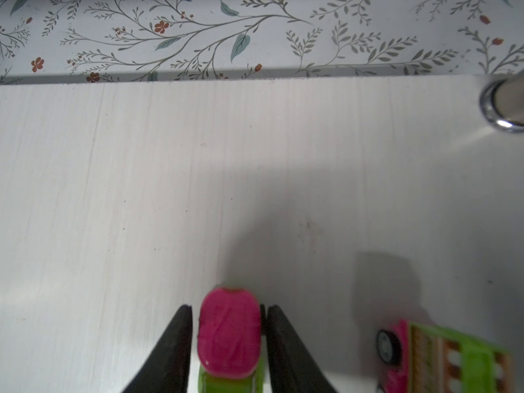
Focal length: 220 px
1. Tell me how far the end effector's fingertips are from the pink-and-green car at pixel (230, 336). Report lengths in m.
0.012 m.
